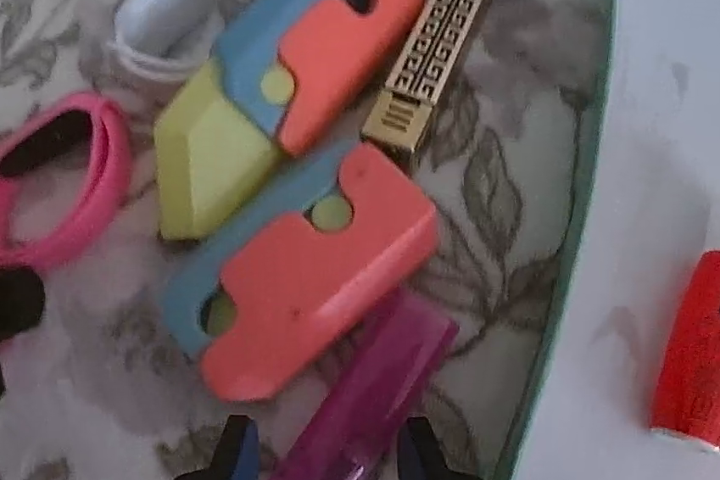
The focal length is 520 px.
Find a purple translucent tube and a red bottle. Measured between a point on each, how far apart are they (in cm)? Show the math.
Purple translucent tube: pixel (357, 426), depth ≈ 12.6 cm
Red bottle: pixel (709, 324), depth ≈ 10.8 cm
Gap in the image plane ≈ 9.5 cm
Depth gap = 12.6 − 10.8 = 1.8 cm
Total distance = √(gap in the image plane² + depth gap²) = √(9.5² + 1.8²) = 9.7 cm
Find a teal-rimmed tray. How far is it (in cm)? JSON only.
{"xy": [560, 307], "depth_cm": 10.6}
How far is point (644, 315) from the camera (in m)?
0.129
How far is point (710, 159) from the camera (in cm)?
13.4
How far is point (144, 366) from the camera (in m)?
0.146
